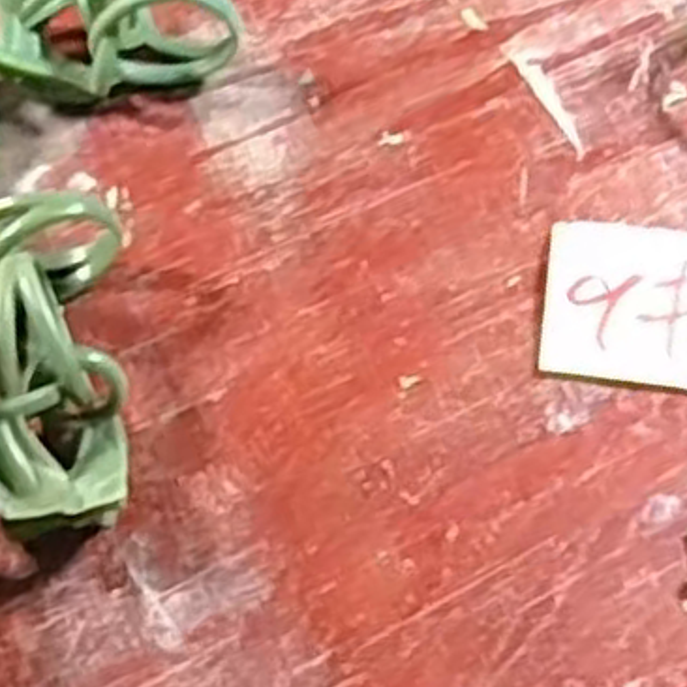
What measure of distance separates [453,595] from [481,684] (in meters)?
0.01

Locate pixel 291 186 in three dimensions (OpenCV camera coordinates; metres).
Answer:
(-0.010, -0.029, 0.241)

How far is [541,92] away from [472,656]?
0.11 meters

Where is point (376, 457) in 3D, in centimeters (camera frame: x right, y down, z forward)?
(0.5, 1.9, 21.6)

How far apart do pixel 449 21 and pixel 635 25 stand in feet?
0.12

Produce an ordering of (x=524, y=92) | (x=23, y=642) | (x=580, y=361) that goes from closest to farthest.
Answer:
(x=23, y=642), (x=580, y=361), (x=524, y=92)

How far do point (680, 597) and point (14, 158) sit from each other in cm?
14.3

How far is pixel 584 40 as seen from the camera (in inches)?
10.07

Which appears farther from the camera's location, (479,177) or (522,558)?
(479,177)

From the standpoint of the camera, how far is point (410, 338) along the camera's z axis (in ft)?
0.74

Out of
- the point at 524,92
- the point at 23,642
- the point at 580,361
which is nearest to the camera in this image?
the point at 23,642

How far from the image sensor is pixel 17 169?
24.3cm

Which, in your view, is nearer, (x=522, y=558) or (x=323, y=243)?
(x=522, y=558)

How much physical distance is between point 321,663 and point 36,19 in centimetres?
13.1

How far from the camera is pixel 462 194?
0.24 metres

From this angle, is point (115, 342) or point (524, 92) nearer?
point (115, 342)

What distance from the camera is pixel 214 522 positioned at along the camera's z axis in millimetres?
211

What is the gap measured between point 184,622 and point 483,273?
8.1 cm

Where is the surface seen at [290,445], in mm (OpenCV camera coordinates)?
(-9, 17, 217)

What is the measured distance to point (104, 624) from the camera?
203 mm

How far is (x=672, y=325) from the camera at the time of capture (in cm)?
22.5

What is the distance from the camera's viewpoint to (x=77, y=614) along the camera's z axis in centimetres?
20.4

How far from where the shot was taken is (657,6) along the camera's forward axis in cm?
25.9
